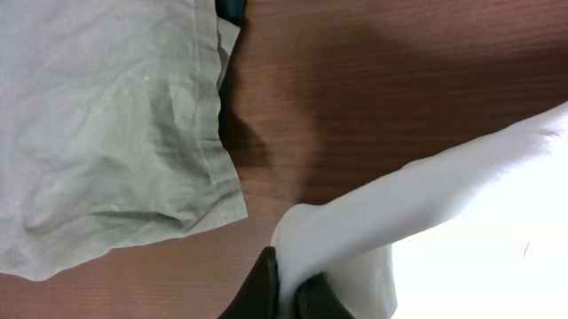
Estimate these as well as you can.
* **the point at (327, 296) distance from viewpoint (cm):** 6.1
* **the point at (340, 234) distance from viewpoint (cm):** 8.9
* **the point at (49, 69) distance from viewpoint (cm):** 21.9
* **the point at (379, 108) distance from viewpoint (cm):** 26.3
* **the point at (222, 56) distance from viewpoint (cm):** 24.4
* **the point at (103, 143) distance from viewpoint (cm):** 21.8
